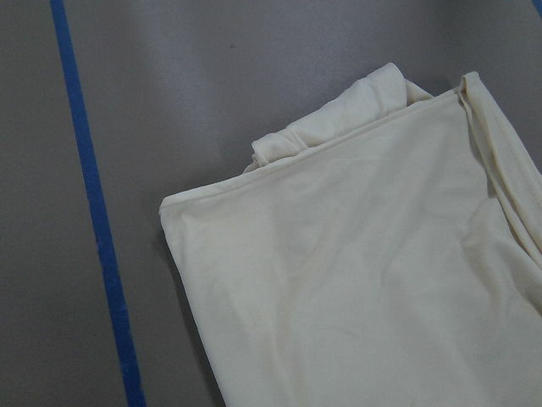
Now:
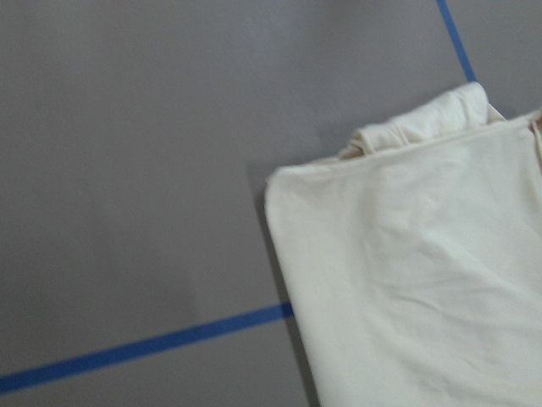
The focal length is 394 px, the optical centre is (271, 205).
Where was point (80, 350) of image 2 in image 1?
out of view
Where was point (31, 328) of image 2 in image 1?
out of view
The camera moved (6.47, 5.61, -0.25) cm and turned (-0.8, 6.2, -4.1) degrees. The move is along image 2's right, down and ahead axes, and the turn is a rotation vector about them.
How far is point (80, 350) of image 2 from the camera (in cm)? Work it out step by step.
In image 1: out of view, so can't triangulate
Depth ~ 23.1 cm
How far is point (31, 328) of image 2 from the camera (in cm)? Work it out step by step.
In image 1: out of view, so can't triangulate
Depth ~ 22.9 cm
